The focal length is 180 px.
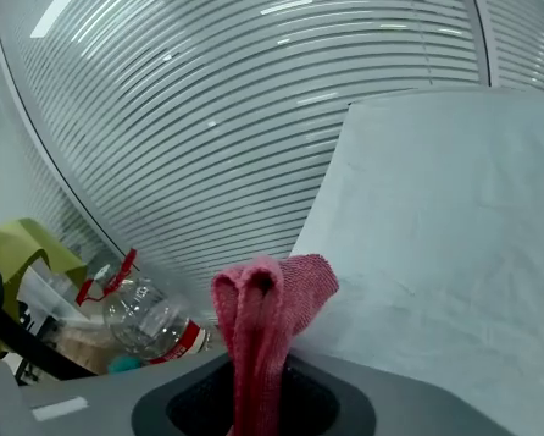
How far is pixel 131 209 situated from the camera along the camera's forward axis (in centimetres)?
44.2

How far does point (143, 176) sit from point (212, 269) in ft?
1.088

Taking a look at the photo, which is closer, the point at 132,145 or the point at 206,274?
the point at 132,145

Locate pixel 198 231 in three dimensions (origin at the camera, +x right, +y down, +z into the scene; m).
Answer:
(-0.199, 0.033, 0.475)

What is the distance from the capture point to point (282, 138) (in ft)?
1.179

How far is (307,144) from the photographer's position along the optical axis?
0.363 meters

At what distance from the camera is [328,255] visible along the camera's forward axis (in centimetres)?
13.5

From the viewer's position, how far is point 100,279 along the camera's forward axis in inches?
13.41

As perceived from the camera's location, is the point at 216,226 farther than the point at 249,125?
Yes

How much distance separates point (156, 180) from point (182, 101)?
0.191 metres

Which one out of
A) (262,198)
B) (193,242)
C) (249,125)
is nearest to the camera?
(249,125)

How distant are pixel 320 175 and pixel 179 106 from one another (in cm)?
31.9

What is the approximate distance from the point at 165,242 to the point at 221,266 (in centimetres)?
18.7

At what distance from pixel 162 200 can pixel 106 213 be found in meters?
0.221

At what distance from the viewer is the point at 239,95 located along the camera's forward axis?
0.321m

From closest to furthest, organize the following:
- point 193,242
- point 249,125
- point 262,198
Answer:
point 249,125, point 262,198, point 193,242

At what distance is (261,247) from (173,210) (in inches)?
9.99

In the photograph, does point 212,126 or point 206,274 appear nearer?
point 212,126

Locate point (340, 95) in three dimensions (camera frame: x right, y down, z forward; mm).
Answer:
(127, -228, 313)

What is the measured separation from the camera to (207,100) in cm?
32.4

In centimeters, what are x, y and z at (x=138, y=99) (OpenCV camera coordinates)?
(-27.1, -26.2, 31.0)

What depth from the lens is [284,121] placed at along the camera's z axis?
34.3 cm

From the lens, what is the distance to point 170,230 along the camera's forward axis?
1.571ft
